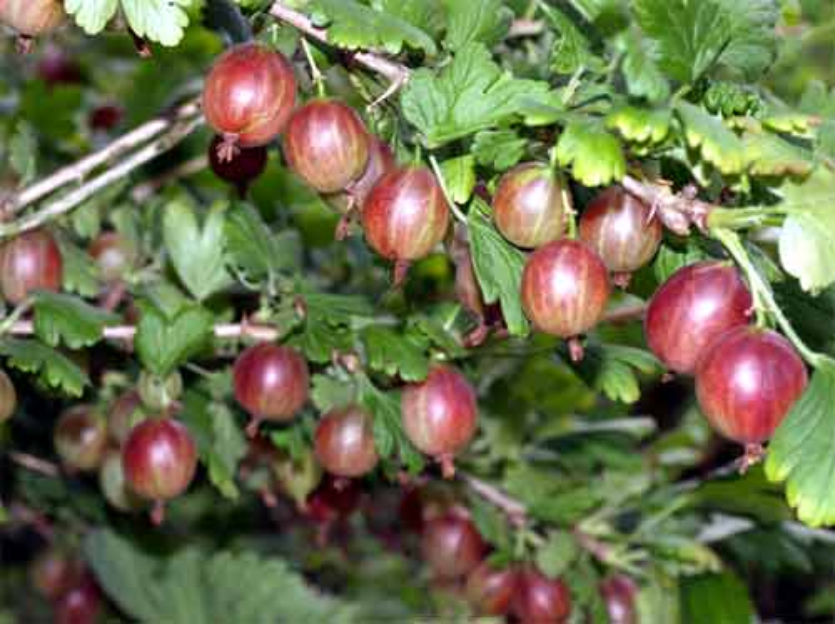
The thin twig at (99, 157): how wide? About 0.3 centimetres across.
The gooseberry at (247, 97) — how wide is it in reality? My estimate is 1.6 centimetres.
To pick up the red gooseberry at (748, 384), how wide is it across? I'd put it at 1.9 centimetres.
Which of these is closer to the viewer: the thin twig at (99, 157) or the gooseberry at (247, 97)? Going with the gooseberry.
